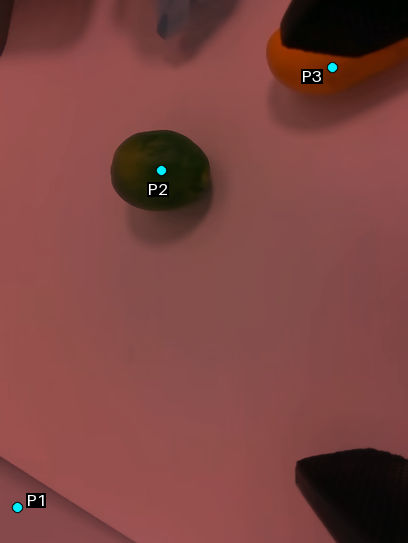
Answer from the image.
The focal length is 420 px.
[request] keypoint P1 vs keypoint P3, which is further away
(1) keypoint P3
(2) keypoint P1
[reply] (2)
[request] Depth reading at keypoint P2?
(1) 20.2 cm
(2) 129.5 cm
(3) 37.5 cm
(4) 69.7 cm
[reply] (3)
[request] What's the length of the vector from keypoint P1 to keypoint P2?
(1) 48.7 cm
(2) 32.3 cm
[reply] (1)
